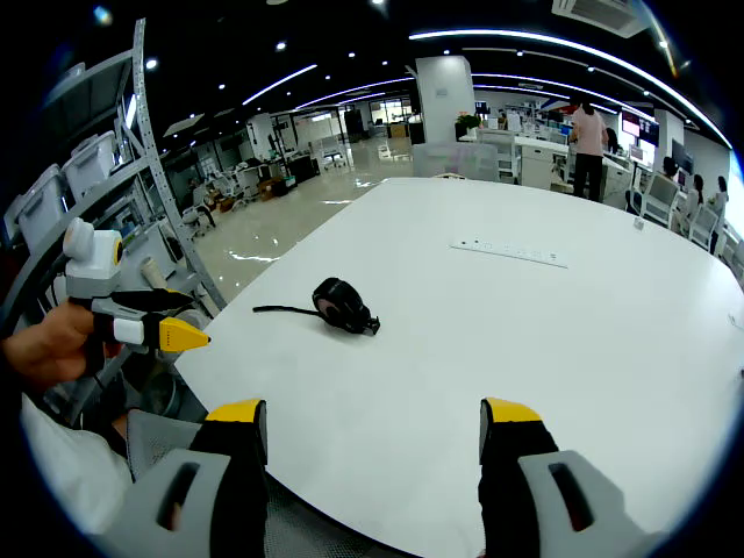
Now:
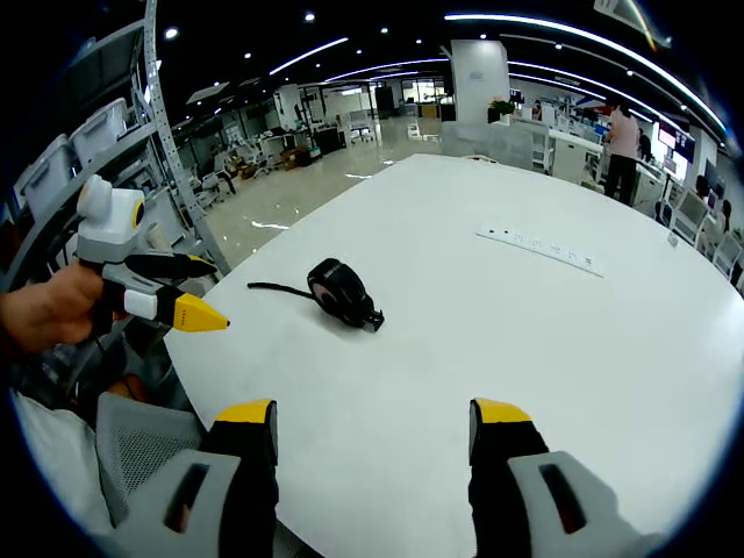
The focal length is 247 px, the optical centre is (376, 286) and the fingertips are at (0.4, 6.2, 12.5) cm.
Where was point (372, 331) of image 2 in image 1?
[372, 335]
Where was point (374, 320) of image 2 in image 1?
[372, 325]
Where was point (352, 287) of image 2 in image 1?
[352, 299]
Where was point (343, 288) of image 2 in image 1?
[345, 301]
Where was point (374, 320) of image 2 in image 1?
[372, 326]
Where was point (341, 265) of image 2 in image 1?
[341, 282]
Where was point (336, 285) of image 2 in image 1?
[339, 298]
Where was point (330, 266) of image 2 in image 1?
[332, 284]
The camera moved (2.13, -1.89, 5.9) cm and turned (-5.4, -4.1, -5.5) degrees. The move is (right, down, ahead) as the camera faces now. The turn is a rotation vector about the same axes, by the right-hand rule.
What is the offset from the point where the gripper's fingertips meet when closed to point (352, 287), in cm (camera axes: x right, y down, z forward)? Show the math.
In image 1: (352, 299)
Lens distortion: small
Without the rotation = (352, 299) rotated by (5.4, 4.1, 5.5) degrees = (370, 274)
Shift in x = 370 − 352 = 18 px
Pixels from centre = 370 − 376 = -6 px
Depth = (focal length × move right − pixels from centre × move ahead) / shift = (247 × 2.13 − (-6) × 5.9) / 18 = (526.11 − (-35.4)) / 18 = 561.51 / 18 = 31.2 cm
Right of the camera = (x − centre x) × depth / focal length = (352 − 376) × 31.2 / 247 = -3.0 cm
Down from the camera = (y − centre y) × depth / focal length = (287 − 286) × 31.2 / 247 = 0.1 cm
From the fingertips = (right, down, depth) − fingertips = (-3.0, 0.1, 31.2) − (0.4, 6.2, 12.5) = (-3.4, -6.1, 18.7) cm
If I closed now, would that point be between the fingertips? no
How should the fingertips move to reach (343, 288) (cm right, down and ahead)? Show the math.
In image 1: (345, 301)
Lens distortion: small
Without the rotation = (345, 301) rotated by (5.4, 4.1, 5.5) degrees = (363, 276)
Shift in x = 363 − 343 = 20 px
Pixels from centre = 363 − 376 = -13 px
Depth = (focal length × move right − pixels from centre × move ahead) / shift = (247 × 2.13 − (-13) × 5.9) / 20 = (526.11 − (-76.7)) / 20 = 602.81 / 20 = 30.1 cm
Right of the camera = (x − centre x) × depth / focal length = (343 − 376) × 30.1 / 247 = -4.0 cm
Down from the camera = (y − centre y) × depth / focal length = (288 − 286) × 30.1 / 247 = 0.2 cm
From the fingertips = (right, down, depth) − fingertips = (-4.0, 0.2, 30.1) − (0.4, 6.2, 12.5) = (-4.4, -6.0, 17.6) cm
If I closed now, would that point be between the fingertips? no
